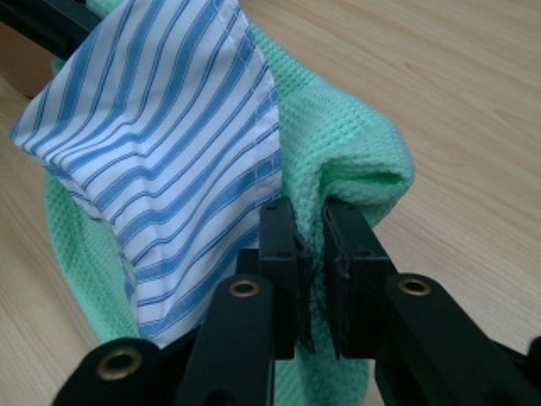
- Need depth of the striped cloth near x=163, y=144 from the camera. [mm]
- 118 millimeters
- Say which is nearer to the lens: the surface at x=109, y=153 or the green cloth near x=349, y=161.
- the green cloth near x=349, y=161
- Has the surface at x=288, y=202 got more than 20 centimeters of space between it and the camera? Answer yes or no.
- no
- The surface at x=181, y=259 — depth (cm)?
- 10.4 centimeters
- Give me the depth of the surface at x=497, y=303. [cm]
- 18.7 centimeters
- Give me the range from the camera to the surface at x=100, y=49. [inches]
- 4.0 inches
